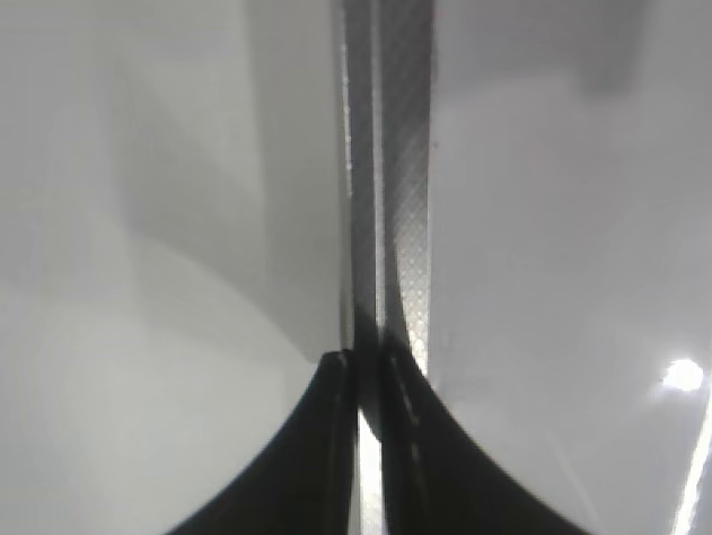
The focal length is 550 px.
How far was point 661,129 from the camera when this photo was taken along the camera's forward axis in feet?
0.459

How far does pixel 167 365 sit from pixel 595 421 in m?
0.130

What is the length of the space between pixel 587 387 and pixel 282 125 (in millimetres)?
119

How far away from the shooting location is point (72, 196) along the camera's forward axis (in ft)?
0.412

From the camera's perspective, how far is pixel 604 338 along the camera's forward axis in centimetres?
16.4

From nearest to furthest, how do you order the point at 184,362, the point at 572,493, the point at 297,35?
the point at 297,35 < the point at 184,362 < the point at 572,493

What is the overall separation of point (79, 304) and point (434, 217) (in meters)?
0.090

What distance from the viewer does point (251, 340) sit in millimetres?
148

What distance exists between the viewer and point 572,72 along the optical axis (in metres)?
0.132

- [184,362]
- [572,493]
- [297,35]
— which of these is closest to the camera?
[297,35]

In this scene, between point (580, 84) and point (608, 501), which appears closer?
point (580, 84)

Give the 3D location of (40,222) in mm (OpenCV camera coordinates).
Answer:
(-72, -10, 127)

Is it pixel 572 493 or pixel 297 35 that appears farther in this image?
pixel 572 493

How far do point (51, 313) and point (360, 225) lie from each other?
7.8 centimetres

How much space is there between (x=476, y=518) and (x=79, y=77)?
11.0 centimetres

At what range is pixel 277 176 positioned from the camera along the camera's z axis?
0.130m

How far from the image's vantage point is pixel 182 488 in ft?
0.546

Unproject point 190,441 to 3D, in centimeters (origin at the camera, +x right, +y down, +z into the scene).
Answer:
(-4.7, 4.9, 16.0)

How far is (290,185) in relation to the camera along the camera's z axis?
5.17 inches

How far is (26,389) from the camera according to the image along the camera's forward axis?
5.72 inches

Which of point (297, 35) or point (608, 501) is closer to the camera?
point (297, 35)

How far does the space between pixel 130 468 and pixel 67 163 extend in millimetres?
89

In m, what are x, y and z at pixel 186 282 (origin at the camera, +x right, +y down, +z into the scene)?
(-0.042, 0.004, 0.138)
